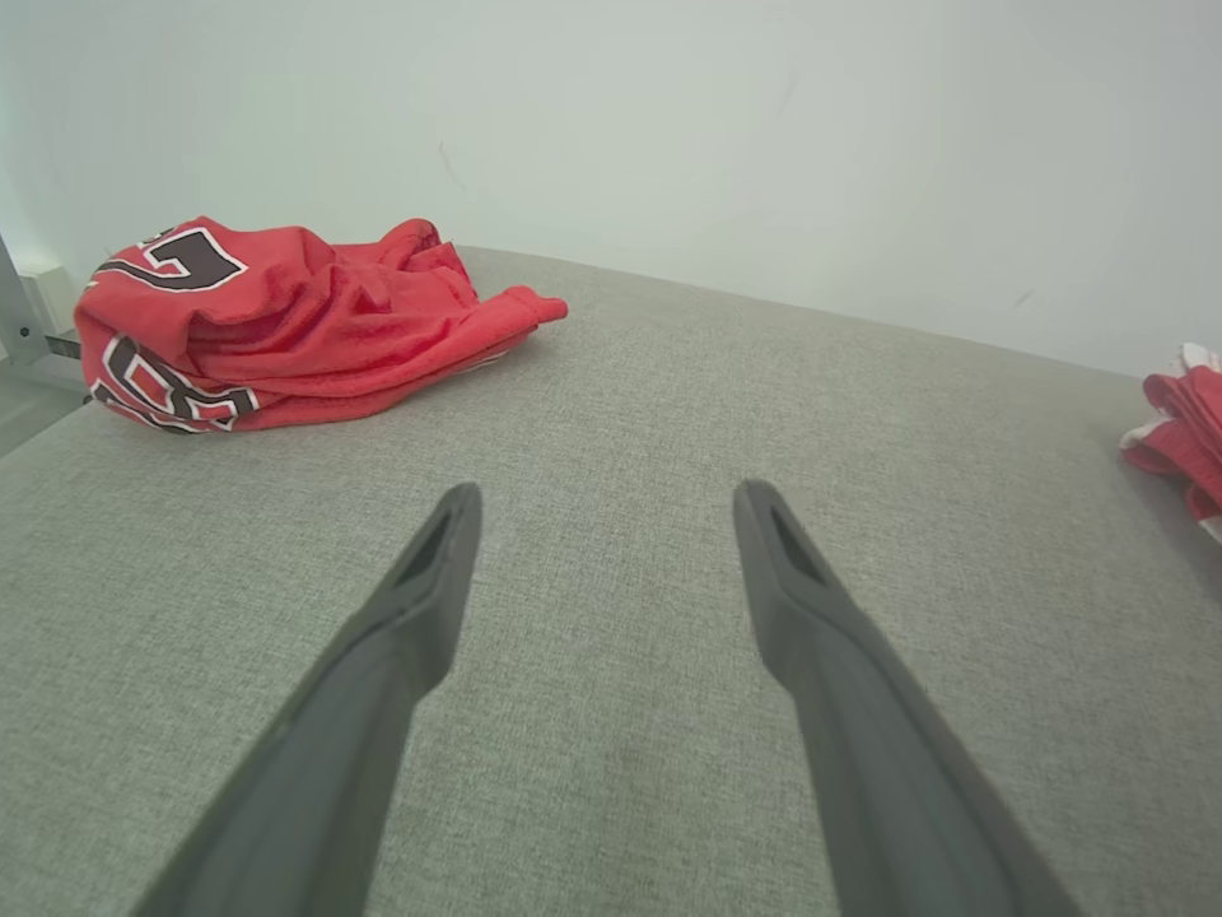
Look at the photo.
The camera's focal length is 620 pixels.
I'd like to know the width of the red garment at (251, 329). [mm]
About 81 mm.
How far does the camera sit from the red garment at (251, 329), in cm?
About 25 cm.
